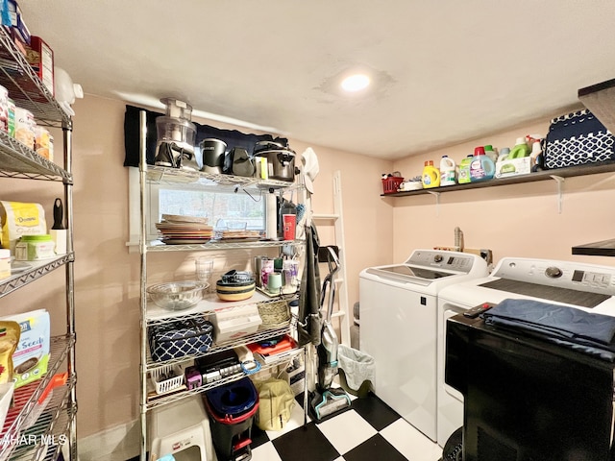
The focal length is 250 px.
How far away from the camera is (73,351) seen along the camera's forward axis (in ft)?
4.01

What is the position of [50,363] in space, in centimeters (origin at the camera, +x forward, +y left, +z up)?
(101, 104, -54)

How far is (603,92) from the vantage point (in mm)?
558

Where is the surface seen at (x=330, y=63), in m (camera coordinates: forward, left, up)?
(1.17, -0.11, 0.78)

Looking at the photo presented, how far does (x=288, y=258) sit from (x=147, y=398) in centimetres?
111

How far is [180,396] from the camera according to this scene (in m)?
1.33

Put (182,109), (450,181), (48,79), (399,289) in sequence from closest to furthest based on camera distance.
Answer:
(48,79) → (182,109) → (399,289) → (450,181)

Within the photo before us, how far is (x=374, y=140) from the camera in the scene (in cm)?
221

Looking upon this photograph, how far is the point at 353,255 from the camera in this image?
258 cm

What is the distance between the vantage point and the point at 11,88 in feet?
3.04

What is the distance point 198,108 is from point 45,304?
140 cm

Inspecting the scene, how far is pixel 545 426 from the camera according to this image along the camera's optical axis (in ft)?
2.35

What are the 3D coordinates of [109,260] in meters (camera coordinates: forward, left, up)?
(1.49, 1.19, -0.18)

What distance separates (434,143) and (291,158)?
146 centimetres

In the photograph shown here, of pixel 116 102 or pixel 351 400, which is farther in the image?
pixel 351 400

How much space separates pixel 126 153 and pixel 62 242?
25.2 inches

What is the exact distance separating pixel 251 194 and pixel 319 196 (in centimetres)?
69

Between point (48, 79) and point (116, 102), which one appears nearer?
point (48, 79)

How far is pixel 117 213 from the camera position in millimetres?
1509

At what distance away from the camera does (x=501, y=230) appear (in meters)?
2.05

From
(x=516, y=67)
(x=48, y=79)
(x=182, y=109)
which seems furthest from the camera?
(x=182, y=109)

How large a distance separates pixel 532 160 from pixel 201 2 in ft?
6.83
